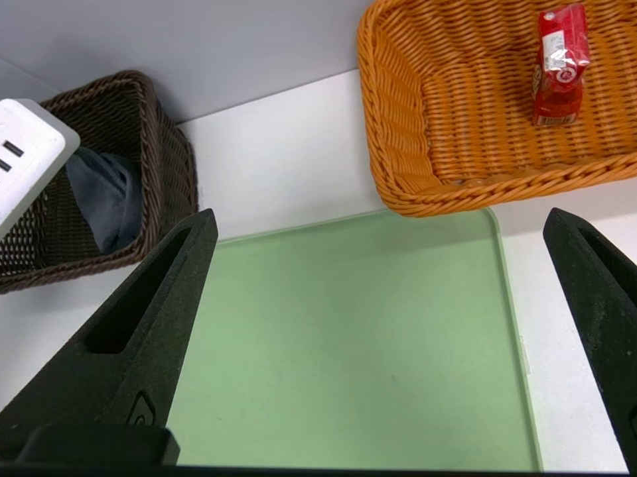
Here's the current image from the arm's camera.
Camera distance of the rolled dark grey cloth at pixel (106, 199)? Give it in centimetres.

47.9 centimetres

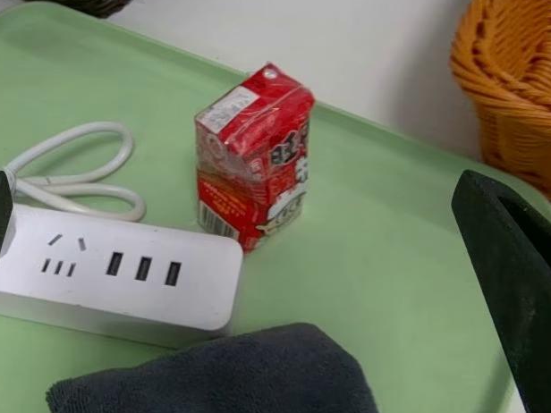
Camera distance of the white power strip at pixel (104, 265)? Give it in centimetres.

26.2 centimetres

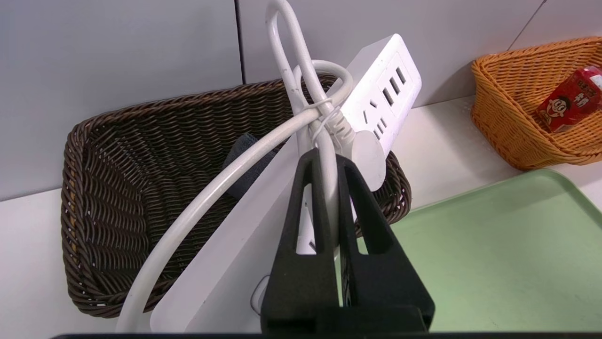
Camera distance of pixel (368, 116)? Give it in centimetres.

22.3 centimetres

